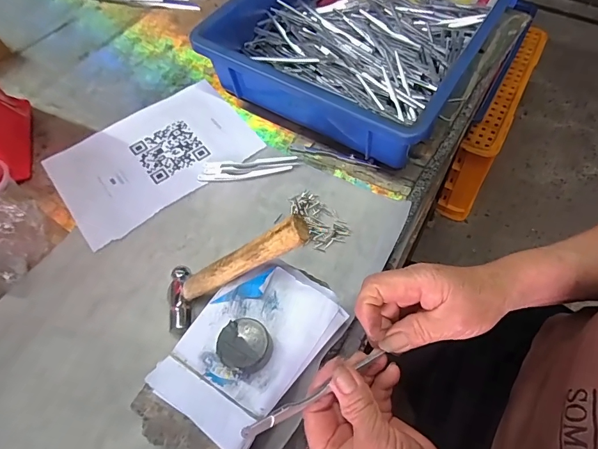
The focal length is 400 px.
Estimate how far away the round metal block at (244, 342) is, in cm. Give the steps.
Edge pixels: (215, 346), (272, 346)
True size ≈ 4.4 cm
Size in the image = 272 - 215 = 57 px
Distance = focal length × true size / size in the image = 400 × 4.4 / 57 = 30.9 cm
